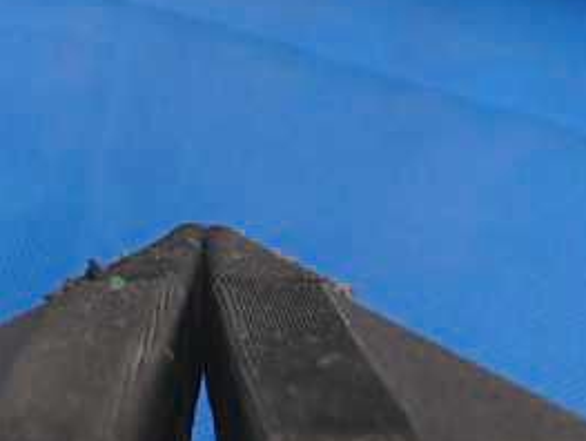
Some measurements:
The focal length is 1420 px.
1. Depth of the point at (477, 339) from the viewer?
0.27 m.
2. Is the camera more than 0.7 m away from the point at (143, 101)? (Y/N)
N
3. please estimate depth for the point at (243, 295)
The camera is 0.12 m from the point at (243, 295).
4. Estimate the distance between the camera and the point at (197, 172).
Maybe 0.29 m.
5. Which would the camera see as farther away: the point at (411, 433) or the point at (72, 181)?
The point at (72, 181), I'd say.
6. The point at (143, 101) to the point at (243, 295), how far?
Straight line: 0.18 m.
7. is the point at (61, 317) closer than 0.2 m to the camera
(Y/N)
Y
